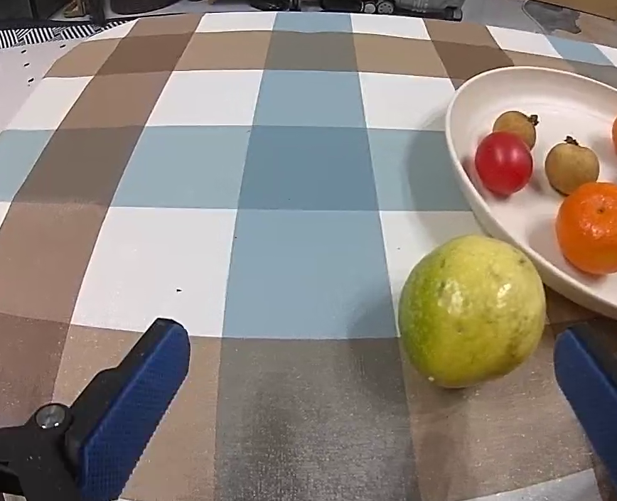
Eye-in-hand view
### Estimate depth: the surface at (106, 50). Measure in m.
Roughly 0.304 m from the viewpoint.

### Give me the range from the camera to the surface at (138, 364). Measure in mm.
The camera is 93 mm from the surface at (138, 364).

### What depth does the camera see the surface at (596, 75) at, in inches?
It's 12.0 in away.

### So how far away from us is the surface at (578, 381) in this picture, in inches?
3.5 in from the camera.

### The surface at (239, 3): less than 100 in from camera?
Yes

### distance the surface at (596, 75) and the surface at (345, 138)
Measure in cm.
I'd say 26.1 cm.

